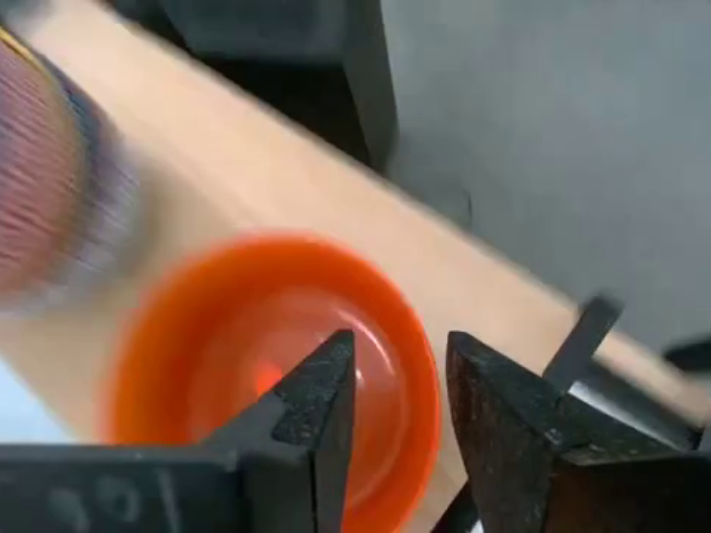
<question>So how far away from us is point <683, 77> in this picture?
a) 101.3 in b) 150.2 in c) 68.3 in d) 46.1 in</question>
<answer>d</answer>
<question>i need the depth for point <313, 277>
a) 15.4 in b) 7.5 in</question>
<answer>b</answer>
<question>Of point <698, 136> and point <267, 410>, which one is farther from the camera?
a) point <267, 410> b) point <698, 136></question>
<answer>b</answer>
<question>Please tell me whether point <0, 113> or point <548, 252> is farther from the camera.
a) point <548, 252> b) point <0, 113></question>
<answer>a</answer>
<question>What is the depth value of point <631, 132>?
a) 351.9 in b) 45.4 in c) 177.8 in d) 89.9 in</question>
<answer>b</answer>
